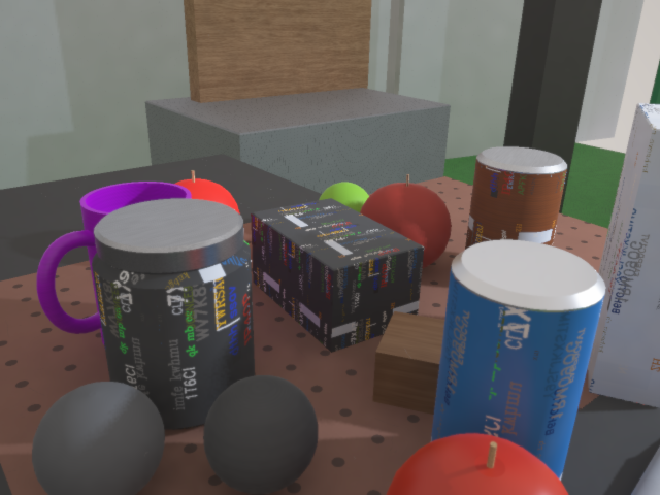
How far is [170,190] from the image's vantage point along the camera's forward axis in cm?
41.3

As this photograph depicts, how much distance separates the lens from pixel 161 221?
318 mm

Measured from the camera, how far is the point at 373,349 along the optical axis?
1.343 feet

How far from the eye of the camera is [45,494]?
288 millimetres

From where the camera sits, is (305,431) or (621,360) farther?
(621,360)

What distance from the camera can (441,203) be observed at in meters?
0.50

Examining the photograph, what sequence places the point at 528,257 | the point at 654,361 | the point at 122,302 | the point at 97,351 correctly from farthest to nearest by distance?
the point at 97,351 > the point at 654,361 > the point at 122,302 > the point at 528,257

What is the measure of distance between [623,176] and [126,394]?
33.1 centimetres

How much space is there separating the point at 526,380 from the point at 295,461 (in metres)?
0.11

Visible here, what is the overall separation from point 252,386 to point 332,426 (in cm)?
7.8

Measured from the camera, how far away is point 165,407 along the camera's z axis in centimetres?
31.8

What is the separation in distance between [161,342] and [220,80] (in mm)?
1743

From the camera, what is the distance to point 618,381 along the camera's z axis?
357 mm

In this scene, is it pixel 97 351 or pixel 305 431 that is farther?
pixel 97 351

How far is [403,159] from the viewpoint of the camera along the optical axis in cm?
194.4

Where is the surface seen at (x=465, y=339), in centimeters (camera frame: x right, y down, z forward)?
(5.9, 4.0, 24.9)

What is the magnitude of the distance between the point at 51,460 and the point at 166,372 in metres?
0.07

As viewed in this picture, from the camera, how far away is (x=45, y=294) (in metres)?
0.35

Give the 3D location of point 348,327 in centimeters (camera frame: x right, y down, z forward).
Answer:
(1.3, 5.6, 40.3)

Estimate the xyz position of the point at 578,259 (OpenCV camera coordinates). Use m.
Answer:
(0.113, 0.005, 0.261)

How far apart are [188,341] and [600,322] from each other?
0.26 metres

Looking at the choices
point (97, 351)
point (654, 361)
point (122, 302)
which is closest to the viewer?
point (122, 302)

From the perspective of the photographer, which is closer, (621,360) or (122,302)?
(122,302)
